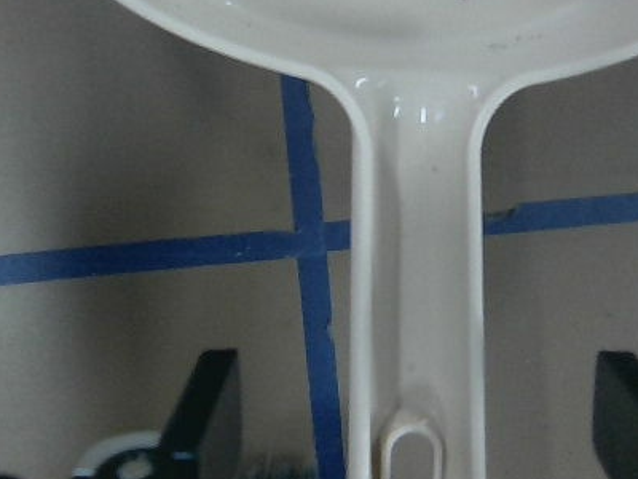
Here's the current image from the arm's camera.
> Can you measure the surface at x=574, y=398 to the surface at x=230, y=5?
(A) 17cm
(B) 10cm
A
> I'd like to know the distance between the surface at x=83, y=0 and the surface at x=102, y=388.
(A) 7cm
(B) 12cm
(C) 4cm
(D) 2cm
B
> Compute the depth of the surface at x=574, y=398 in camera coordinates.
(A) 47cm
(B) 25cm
B
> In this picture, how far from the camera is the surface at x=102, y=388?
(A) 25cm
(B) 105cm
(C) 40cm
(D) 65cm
A
